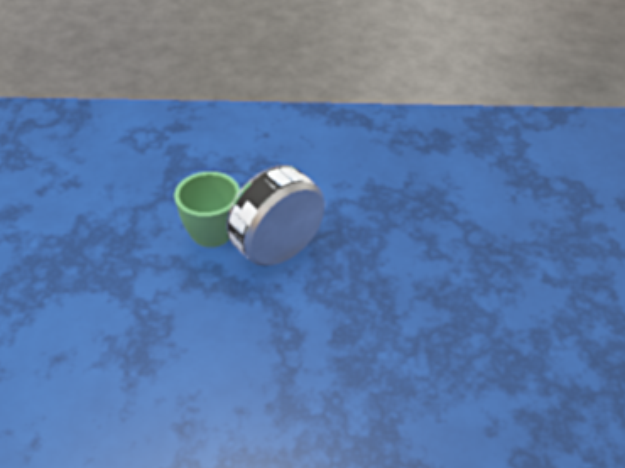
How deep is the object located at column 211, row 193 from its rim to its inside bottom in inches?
1.8
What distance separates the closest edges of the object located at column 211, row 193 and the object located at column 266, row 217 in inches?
0.4
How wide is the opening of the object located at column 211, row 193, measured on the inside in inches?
2.0
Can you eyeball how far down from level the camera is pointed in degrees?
45
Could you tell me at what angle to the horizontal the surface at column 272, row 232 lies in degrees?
90
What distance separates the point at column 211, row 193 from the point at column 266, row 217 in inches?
4.0
